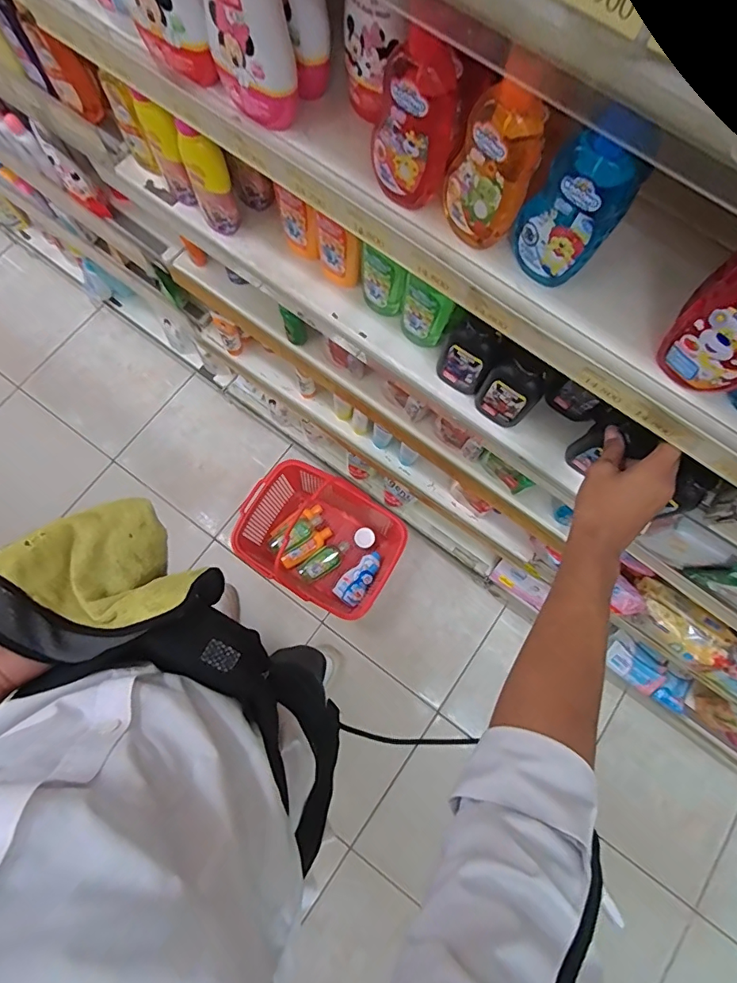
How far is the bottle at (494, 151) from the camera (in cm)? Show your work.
Opposite edges: (523, 88), (465, 243)
True size ≈ 13.1 cm
Apparent size = √((523 - 465)² + (243 - 88)²) = 165 px
Focal length ≈ 480 px
Distance = focal length · true size / apparent size = 480 · 13.1 / 165 = 38.1 cm
